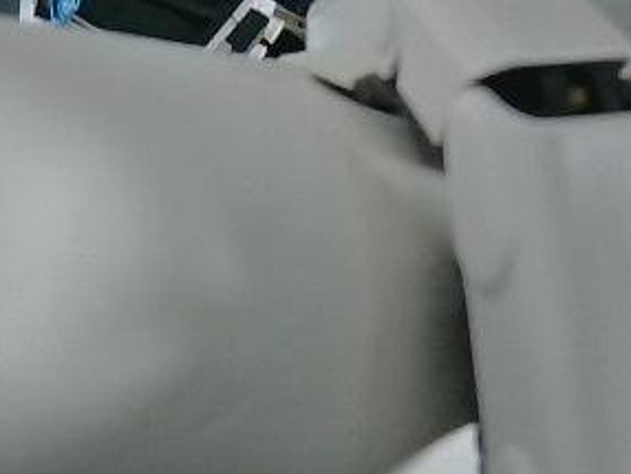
The white cup seen at (20,316) has a depth from the camera of 10.7 cm.
The point at (144,153) has a depth from the camera of 11.4 cm.
The point at (512,360) has a depth from the camera of 11.1 cm.
The point at (565,203) has a depth from the camera of 10.8 cm.
